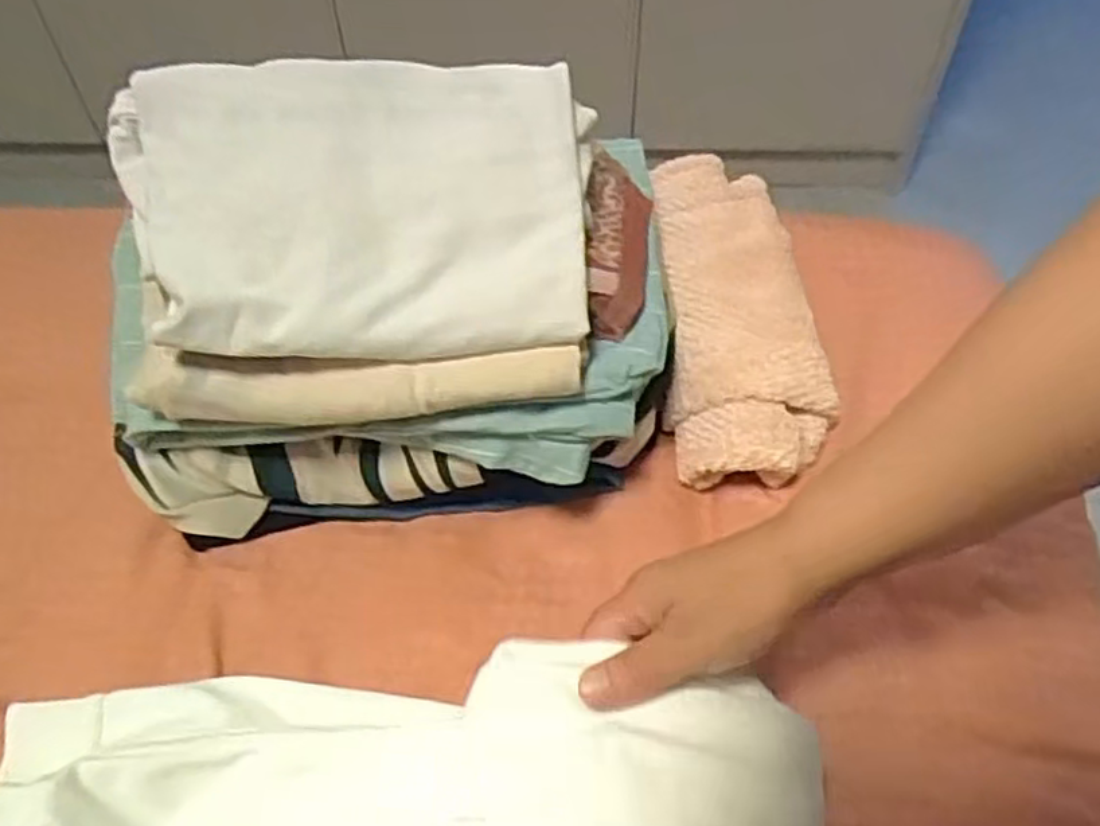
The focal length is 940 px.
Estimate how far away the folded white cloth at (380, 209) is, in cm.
49.4
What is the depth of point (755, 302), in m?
0.605
